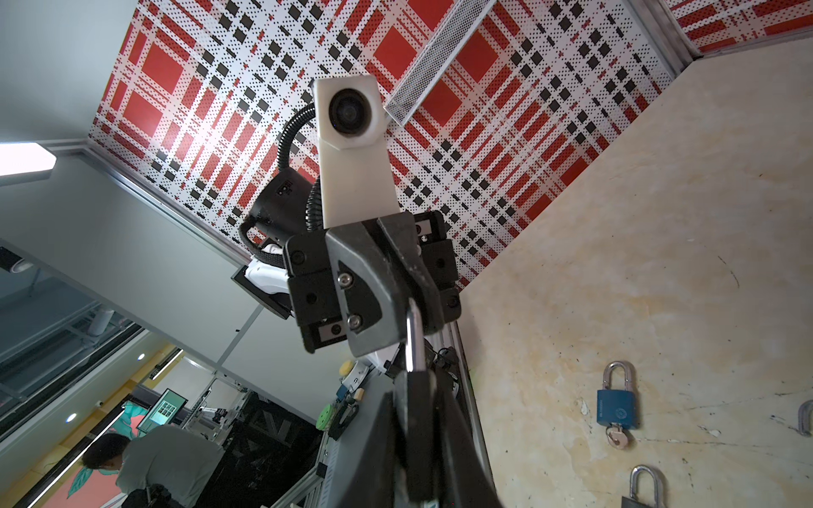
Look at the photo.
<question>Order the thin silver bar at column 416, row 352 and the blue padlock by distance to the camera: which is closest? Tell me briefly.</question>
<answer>The thin silver bar is closer to the camera.</answer>
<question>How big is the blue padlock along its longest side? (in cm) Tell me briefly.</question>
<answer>close to 7.5 cm</answer>
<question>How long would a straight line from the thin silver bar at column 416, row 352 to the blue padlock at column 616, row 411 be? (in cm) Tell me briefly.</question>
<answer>They're about 34.7 cm apart.</answer>
